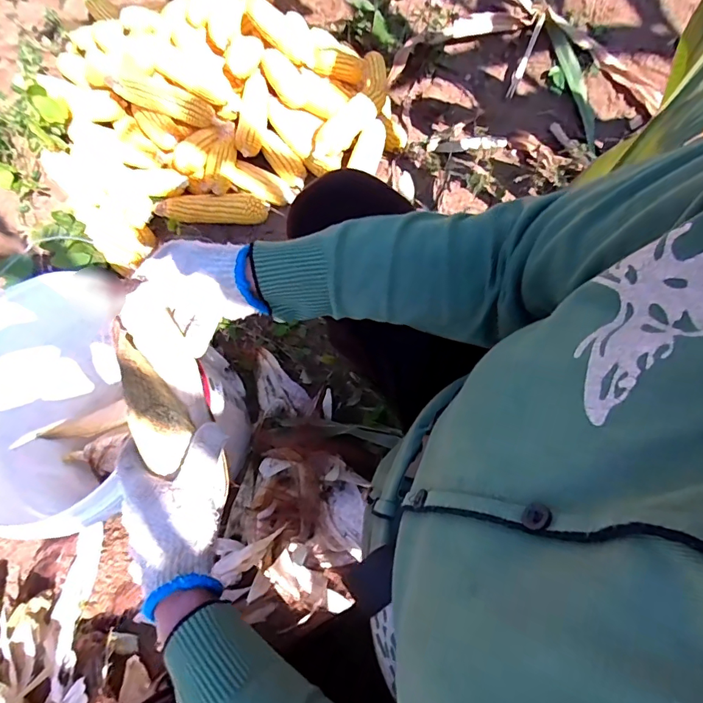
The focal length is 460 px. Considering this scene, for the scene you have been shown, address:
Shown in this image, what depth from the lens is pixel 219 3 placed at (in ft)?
3.230

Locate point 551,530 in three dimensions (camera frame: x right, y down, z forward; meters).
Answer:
(0.085, 0.076, 0.196)

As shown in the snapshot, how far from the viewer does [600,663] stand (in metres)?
0.152

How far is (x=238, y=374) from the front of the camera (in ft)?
2.890

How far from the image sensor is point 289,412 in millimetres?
859

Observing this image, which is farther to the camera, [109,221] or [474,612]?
[109,221]

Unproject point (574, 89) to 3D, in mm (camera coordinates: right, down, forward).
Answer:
(489, -574, 1008)

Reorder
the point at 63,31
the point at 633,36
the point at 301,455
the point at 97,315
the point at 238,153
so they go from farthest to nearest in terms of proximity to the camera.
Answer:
the point at 63,31, the point at 633,36, the point at 238,153, the point at 301,455, the point at 97,315

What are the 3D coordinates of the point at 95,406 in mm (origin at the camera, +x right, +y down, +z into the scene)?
(-437, 94, 783)

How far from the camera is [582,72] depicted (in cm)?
100.6

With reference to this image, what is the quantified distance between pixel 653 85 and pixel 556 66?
203 millimetres

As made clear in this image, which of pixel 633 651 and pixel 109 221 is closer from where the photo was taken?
pixel 633 651

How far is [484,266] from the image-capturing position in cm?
34.5

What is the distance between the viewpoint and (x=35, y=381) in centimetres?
68.9

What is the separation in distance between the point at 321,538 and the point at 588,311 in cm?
66.5

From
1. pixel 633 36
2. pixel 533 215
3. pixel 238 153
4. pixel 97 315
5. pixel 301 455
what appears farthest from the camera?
pixel 633 36

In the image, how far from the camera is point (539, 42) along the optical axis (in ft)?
3.414

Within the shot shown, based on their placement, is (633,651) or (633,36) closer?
(633,651)

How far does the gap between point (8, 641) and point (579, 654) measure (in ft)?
2.735

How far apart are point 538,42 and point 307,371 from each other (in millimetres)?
917

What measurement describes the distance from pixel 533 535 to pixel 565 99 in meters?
1.106

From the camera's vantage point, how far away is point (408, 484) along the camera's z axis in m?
0.332

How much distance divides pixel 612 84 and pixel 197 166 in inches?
35.27
